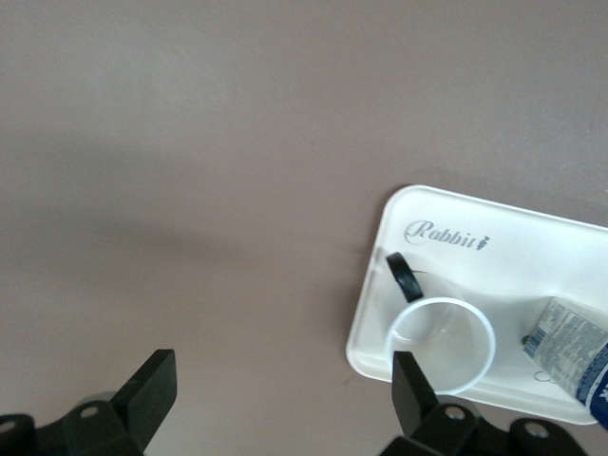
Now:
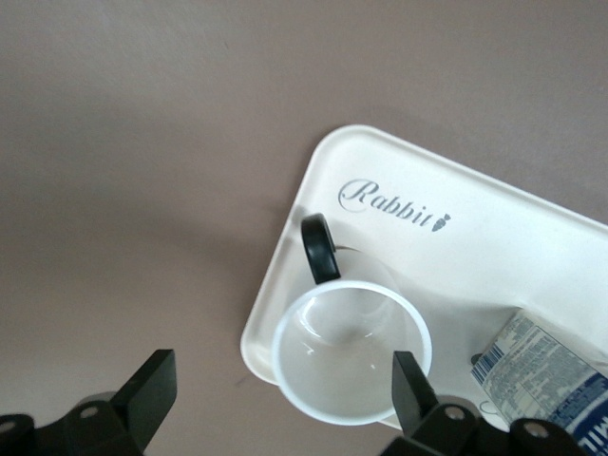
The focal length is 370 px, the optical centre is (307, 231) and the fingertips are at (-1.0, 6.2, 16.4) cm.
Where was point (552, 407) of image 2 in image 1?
[586, 365]
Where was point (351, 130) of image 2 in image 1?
[408, 189]
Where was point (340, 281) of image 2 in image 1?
[425, 299]
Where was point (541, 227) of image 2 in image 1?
[558, 235]
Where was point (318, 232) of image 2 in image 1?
[402, 267]
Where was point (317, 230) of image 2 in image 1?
[401, 266]
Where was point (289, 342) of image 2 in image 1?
[392, 345]
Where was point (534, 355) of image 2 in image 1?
[568, 331]
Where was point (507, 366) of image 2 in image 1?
[550, 341]
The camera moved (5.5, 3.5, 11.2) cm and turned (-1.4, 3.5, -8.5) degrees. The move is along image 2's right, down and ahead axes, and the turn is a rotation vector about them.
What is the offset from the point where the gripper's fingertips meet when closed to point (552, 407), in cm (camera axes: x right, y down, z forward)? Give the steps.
Match in image 1: (586, 365)
Lens distortion: small, but there's too little parallax to triangulate reliably
Estimated depth ~ 22.2 cm
Right of the camera ~ 14.9 cm
Down from the camera ~ 10.7 cm
From the fingertips = (right, down, depth) - fingertips = (14.9, 10.7, 22.2) - (-1.0, 6.2, 16.4) = (15.9, 4.5, 5.8) cm
If I closed now, would that point be between the fingertips? no
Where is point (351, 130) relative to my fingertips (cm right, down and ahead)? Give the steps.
Match in image 1: (408, 189)
Lens distortion: small
Without the rotation = (408, 189) rotated by (1.4, -3.5, 8.5) degrees = (390, 194)
Disparity in y = 194 - 130 = 64 px
Pixels from centre = 194 - 231 = -37 px
Depth = (focal length * move down - pixels from centre * move ahead) / disparity = (370 * 3.5 - (-37) * 11.2) / 64 = (1295 - (-414.4)) / 64 = 1709.4 / 64 = 26.7 cm
Right of the camera = (x - centre x) * depth / focal length = (351 - 307) * 26.7 / 370 = 3.2 cm
Down from the camera = (y - centre y) * depth / focal length = (130 - 231) * 26.7 / 370 = -7.3 cm
From the fingertips = (right, down, depth) - fingertips = (3.2, -7.3, 26.7) - (-1.0, 6.2, 16.4) = (4.2, -13.5, 10.3) cm
If I closed now, would that point be between the fingertips? no
